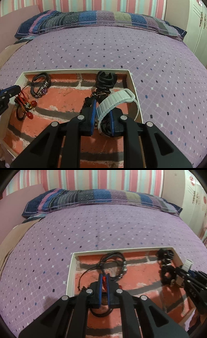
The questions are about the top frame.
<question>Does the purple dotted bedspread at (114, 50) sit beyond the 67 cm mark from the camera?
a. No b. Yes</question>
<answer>a</answer>
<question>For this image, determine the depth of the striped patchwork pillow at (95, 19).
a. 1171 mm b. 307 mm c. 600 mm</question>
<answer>c</answer>
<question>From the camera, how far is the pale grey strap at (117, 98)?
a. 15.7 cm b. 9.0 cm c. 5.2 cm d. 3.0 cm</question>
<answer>b</answer>
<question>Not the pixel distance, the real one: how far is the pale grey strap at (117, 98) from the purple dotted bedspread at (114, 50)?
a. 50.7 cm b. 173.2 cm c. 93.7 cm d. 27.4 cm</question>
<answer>d</answer>
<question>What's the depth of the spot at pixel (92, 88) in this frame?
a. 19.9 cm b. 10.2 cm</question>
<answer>a</answer>
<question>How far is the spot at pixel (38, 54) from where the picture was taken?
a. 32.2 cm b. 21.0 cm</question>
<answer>a</answer>
